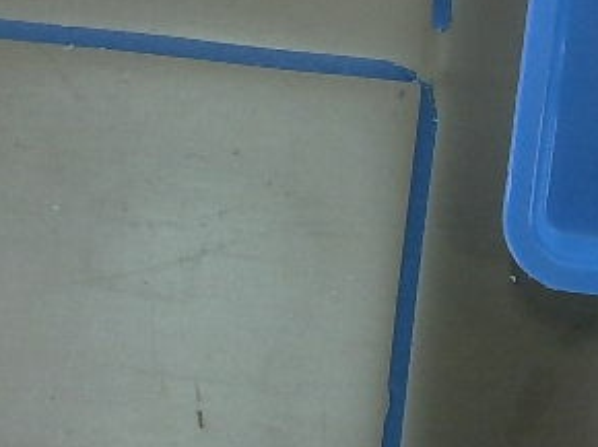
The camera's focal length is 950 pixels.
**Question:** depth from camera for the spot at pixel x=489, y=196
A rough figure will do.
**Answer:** 50 cm

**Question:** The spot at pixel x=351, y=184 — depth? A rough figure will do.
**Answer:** 50 cm

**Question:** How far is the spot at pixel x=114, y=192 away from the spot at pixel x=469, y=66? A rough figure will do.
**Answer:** 20 cm

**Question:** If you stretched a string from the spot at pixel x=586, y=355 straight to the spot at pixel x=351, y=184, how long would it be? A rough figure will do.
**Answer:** 16 cm

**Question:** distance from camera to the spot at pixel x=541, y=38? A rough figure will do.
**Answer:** 45 cm

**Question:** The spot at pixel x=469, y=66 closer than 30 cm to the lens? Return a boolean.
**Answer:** False

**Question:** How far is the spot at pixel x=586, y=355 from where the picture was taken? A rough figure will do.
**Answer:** 50 cm

